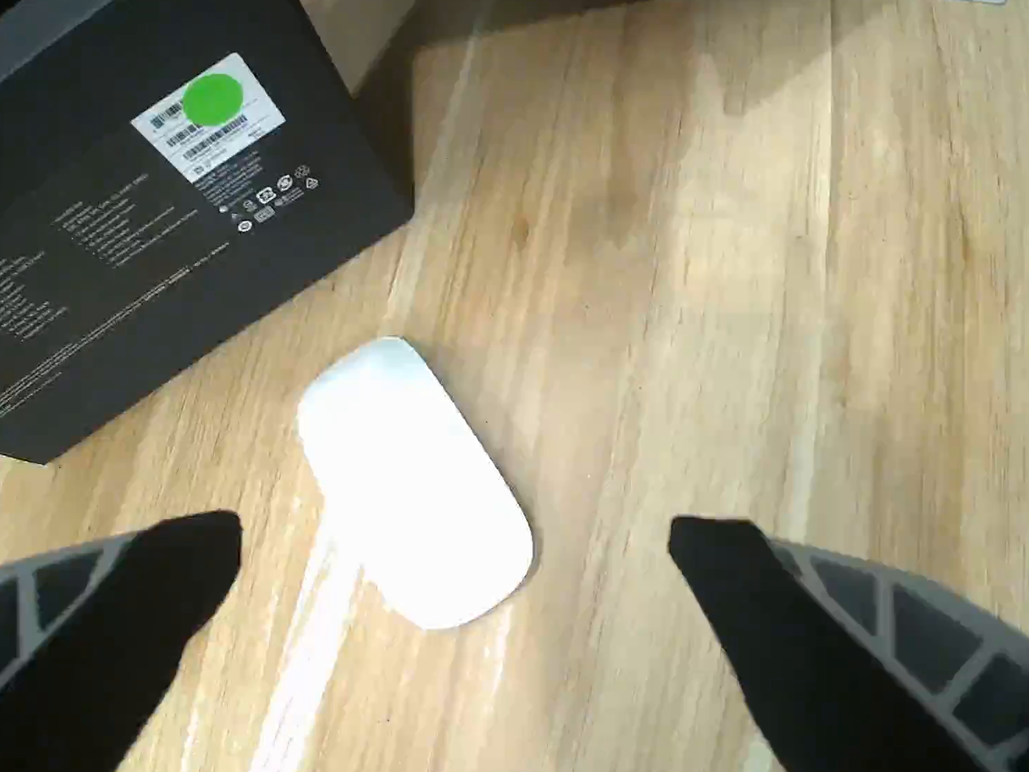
Question: Keeping the black box at (60, 144) where it is, which way must the white mouse at (413, 489) be moved to reach it, right or left?
Answer: left

Question: With respect to the image's vertical axis, is the white mouse at (413, 489) displaced down or up from the black box at (60, 144)?
Answer: down

Question: Quick one: the white mouse at (413, 489) narrower than 10 cm? Answer yes or no.
Answer: yes

